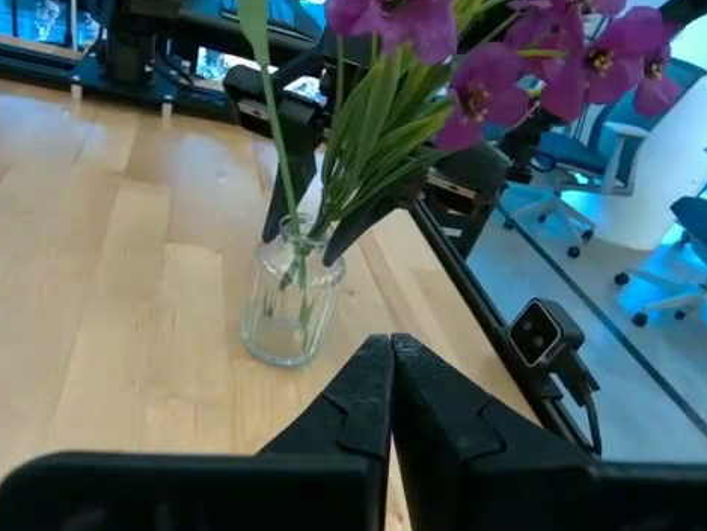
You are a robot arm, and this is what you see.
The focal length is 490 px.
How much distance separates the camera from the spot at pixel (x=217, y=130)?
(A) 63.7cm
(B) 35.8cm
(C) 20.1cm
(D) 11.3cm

A

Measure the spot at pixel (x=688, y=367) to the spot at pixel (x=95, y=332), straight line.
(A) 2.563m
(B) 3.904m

A

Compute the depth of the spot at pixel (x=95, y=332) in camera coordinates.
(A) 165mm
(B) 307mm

B

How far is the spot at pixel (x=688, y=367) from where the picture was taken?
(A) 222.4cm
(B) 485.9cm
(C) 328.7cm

A

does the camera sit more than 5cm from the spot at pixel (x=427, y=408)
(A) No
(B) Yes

B

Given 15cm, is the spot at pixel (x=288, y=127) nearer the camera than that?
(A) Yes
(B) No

B

